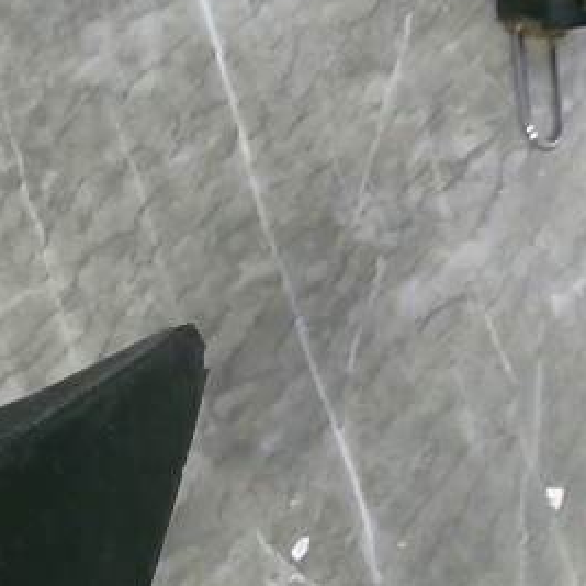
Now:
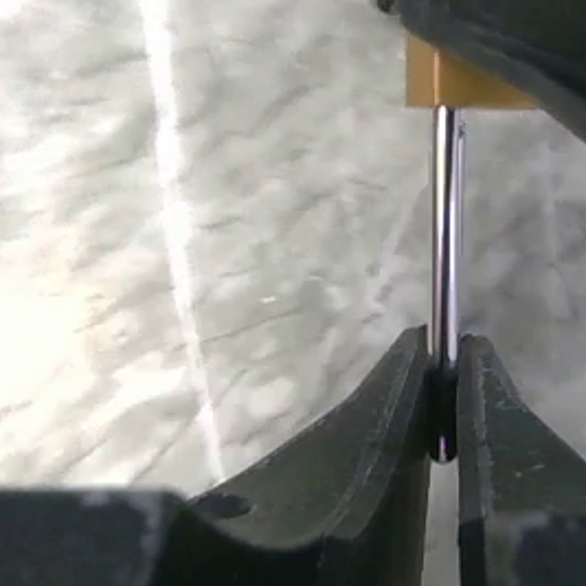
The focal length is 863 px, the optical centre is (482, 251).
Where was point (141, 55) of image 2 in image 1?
[223, 103]
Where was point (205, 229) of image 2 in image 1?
[270, 188]
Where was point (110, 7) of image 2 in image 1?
[204, 79]
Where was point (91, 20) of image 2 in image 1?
[195, 87]
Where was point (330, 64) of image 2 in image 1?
[316, 101]
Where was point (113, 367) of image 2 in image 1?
[236, 262]
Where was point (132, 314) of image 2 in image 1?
[241, 235]
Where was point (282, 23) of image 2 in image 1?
[289, 81]
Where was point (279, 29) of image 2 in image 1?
[289, 85]
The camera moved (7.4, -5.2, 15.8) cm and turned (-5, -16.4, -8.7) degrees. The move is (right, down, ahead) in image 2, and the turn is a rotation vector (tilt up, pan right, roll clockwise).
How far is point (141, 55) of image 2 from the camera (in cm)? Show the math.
Same point in image 1: (223, 103)
Lens distortion: small
Corrected for the turn = (223, 103) rotated by (5, 16.4, 8.7) degrees = (504, 13)
Parallax in x = 504 - 141 = 363 px
Pixels from centre = 504 - 482 = 22 px
Depth = (focal length * move right - pixels from centre * move ahead) / parallax = (863 * 7.4 - 22 * 15.8) / 363 = (6386.2 - 347.6) / 363 = 6038.6 / 363 = 16.6 cm
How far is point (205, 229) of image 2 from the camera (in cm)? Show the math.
Same point in image 1: (270, 188)
Lens distortion: small
Corrected for the turn = (270, 188) rotated by (5, 16.4, 8.7) degrees = (537, 102)
Parallax in x = 537 - 205 = 332 px
Pixels from centre = 537 - 482 = 55 px
Depth = (focal length * move right - pixels from centre * move ahead) / parallax = (863 * 7.4 - 55 * 15.8) / 332 = (6386.2 - 869) / 332 = 5517.2 / 332 = 16.6 cm
